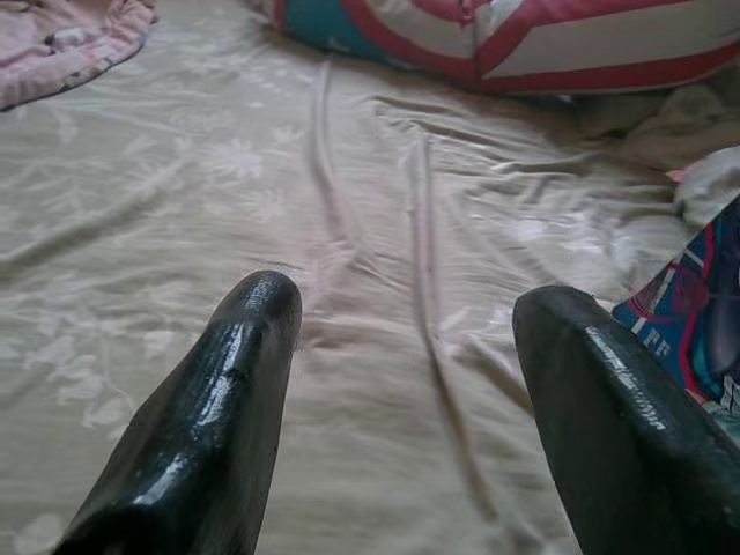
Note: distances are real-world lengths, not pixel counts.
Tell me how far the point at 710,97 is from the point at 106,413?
38.80 inches

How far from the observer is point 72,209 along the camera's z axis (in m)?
0.466

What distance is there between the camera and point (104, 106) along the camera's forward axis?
0.632 m

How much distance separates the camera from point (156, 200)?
503mm

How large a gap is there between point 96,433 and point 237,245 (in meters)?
0.217

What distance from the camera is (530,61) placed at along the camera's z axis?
2.657ft

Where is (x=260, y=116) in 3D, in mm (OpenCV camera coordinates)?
(-164, -235, 688)

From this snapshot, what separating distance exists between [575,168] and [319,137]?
408 mm

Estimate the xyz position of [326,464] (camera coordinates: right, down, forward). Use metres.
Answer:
(-0.030, 0.128, 0.315)

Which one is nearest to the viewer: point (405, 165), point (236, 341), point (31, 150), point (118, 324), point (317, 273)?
point (236, 341)

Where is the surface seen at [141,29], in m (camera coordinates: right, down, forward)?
(-0.400, -0.428, 0.810)

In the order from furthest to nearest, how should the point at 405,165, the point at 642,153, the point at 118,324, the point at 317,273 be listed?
1. the point at 642,153
2. the point at 405,165
3. the point at 317,273
4. the point at 118,324

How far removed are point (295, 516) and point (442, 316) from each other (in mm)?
218

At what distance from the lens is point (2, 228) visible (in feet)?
1.410

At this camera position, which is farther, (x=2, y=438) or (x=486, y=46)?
(x=486, y=46)

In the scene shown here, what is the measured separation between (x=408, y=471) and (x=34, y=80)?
0.674m

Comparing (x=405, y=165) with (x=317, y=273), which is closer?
(x=317, y=273)

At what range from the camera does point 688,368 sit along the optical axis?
346 millimetres

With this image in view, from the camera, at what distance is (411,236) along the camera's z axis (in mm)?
532

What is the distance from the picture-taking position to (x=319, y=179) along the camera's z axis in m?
0.588

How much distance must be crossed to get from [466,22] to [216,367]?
0.916m

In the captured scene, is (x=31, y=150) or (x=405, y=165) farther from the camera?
(x=405, y=165)

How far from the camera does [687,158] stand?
31.34 inches
